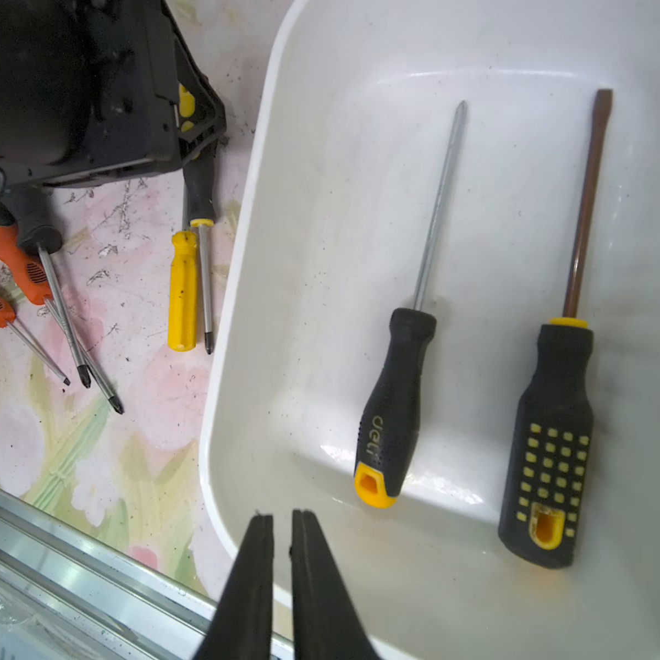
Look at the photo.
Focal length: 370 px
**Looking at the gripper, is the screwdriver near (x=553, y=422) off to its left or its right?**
right

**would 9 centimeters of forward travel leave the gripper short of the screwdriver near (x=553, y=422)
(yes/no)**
no

